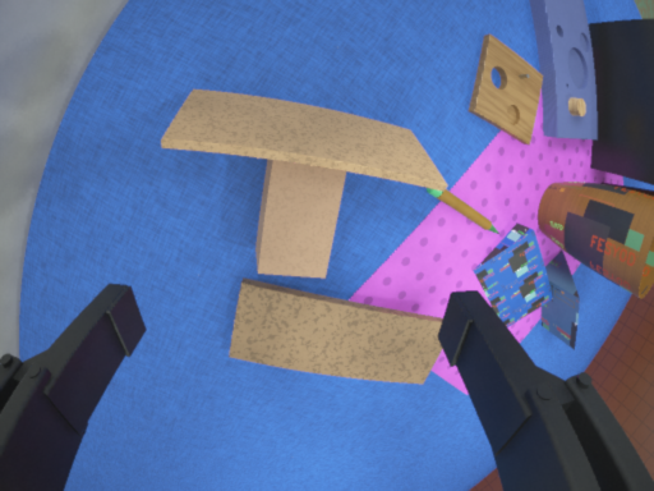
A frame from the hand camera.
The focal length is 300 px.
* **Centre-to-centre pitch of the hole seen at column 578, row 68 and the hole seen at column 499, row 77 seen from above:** 141mm
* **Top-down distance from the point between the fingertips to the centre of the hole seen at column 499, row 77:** 245mm
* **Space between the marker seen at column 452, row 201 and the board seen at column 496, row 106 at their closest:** 74mm
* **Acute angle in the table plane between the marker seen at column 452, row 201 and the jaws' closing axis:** 26°
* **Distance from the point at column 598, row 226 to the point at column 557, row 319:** 186mm
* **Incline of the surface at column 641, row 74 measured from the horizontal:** 90°
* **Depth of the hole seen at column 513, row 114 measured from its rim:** 5mm
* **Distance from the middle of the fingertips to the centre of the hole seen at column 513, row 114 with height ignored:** 250mm
